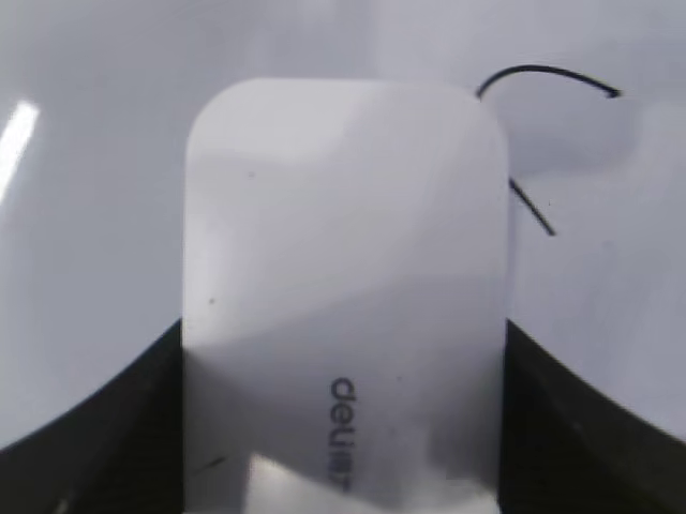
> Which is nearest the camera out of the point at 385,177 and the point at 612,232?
point at 385,177
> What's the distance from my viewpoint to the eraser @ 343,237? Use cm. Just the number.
9.6
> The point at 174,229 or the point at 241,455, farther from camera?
point at 174,229
